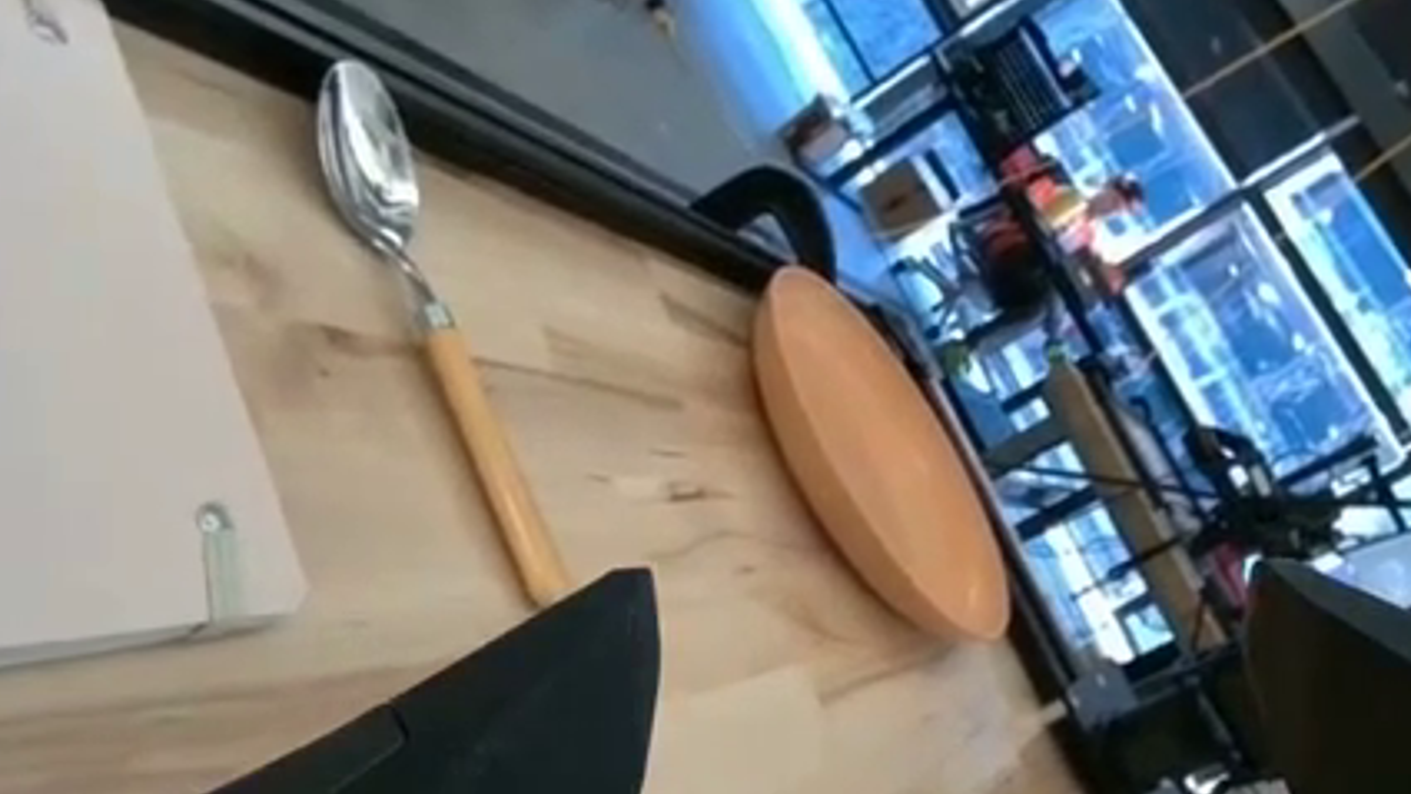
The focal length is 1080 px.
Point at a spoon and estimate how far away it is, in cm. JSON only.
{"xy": [366, 161], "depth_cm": 34.2}
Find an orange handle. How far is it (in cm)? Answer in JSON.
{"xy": [499, 476], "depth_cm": 33.7}
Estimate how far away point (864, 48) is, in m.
4.66
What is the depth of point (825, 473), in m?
0.54
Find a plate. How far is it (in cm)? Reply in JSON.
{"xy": [878, 466], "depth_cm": 68.0}
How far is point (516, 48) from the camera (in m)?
2.87
